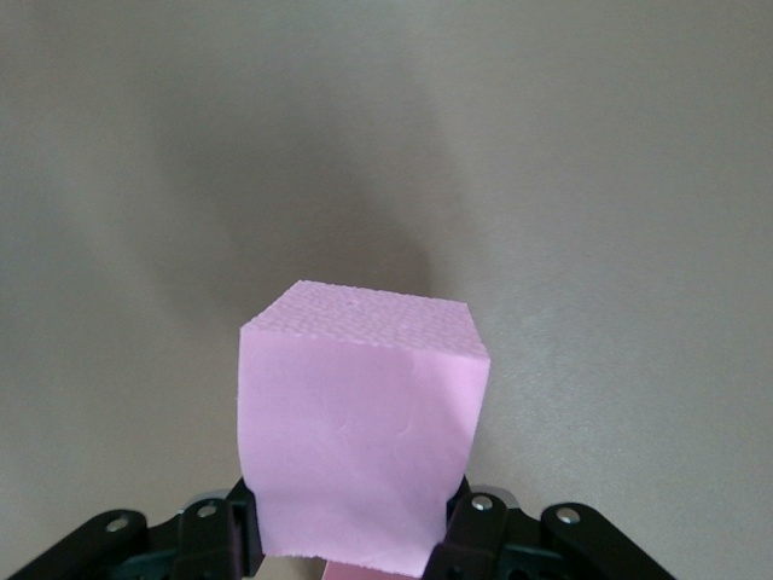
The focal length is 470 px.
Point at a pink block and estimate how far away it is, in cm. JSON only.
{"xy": [364, 381], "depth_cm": 11.0}
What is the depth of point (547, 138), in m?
0.205
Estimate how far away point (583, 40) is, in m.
0.199
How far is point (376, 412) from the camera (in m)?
0.111
